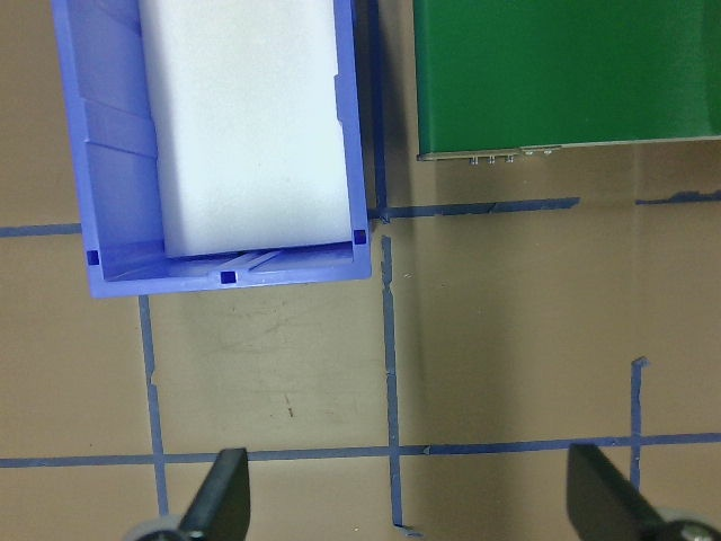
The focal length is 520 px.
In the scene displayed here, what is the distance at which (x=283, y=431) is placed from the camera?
0.529m

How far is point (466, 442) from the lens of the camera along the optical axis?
0.523 metres

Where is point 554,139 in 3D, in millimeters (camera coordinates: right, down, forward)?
(150, -104, 411)

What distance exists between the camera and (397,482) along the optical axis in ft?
1.744

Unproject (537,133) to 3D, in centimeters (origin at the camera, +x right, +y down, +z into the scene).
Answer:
(13.6, -10.9, 41.1)

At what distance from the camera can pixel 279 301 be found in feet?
1.680

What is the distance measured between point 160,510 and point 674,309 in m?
0.556

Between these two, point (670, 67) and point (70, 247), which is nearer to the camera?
point (670, 67)

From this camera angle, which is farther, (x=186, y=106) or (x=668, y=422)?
(x=668, y=422)

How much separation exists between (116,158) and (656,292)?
0.491 m

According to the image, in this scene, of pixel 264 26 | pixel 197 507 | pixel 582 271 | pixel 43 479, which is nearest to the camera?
pixel 197 507

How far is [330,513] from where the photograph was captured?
53.9 cm

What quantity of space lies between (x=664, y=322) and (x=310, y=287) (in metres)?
0.342

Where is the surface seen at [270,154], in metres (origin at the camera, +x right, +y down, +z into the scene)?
(-0.083, -0.103, 0.461)

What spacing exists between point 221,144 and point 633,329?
42.3 centimetres

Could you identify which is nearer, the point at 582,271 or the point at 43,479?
the point at 582,271

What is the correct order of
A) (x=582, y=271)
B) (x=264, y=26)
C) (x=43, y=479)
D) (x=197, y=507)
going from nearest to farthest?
(x=197, y=507) → (x=264, y=26) → (x=582, y=271) → (x=43, y=479)

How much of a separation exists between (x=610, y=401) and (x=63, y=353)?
549 mm

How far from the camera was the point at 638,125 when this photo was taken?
408 mm

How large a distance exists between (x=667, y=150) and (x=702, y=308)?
0.154m

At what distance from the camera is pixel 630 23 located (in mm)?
400

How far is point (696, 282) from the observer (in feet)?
1.620

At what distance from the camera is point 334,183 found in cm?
46.2
